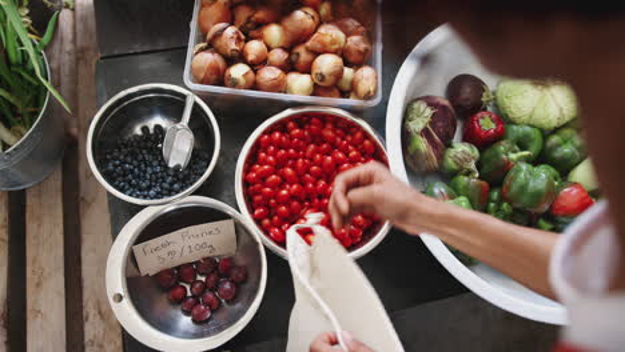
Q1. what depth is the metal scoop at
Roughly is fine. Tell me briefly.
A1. The metal scoop sits 1.4 m from the camera.

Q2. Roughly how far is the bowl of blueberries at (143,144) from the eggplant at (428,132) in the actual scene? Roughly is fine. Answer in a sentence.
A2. The actual distance between the bowl of blueberries at (143,144) and the eggplant at (428,132) is close to 0.5 m.

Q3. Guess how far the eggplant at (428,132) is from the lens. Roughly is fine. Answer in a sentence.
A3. The camera sees the eggplant at (428,132) at a depth of 1.4 m.

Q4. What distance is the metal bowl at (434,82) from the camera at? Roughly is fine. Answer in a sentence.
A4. The z-distance from the camera to the metal bowl at (434,82) is 1.4 m.

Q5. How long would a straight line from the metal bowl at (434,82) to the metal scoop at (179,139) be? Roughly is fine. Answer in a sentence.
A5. The direct distance between the metal bowl at (434,82) and the metal scoop at (179,139) works out to 0.5 m.

